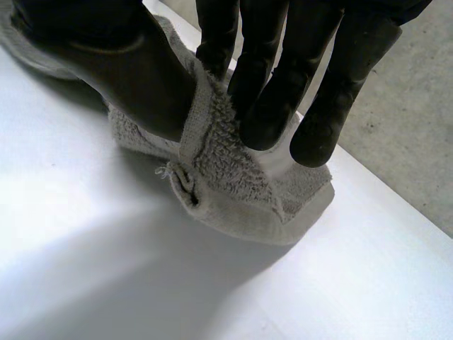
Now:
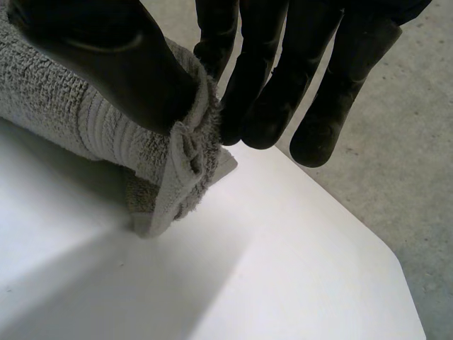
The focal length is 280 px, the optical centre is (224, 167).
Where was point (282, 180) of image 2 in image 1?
[389, 214]
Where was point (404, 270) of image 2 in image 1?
out of view
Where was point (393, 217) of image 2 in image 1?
out of view
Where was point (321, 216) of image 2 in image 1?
[443, 261]
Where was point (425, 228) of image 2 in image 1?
out of view
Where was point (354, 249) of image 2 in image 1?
out of view
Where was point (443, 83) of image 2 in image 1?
out of view
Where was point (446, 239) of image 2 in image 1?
out of view
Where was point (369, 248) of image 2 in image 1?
out of view
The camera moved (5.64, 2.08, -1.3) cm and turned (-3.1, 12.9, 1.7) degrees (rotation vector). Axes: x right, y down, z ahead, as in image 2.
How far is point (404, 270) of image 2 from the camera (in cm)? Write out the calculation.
Same point in image 1: out of view, so can't triangulate
Depth by eye ≈ 64.0 cm
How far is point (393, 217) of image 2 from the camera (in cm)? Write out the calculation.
Same point in image 1: out of view, so can't triangulate
Depth by eye ≈ 62.8 cm
